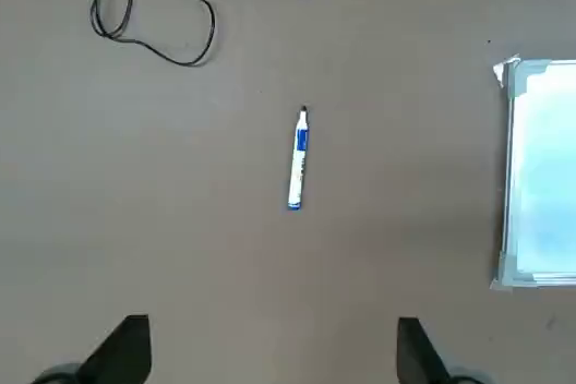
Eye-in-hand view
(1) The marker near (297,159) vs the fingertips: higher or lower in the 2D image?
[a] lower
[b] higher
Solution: [b] higher
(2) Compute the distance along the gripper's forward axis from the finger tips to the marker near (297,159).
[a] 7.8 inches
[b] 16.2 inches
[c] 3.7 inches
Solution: [b] 16.2 inches
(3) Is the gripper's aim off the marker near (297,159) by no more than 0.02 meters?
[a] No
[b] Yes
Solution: [a] No
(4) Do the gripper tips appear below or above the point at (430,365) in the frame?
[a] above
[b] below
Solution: [a] above
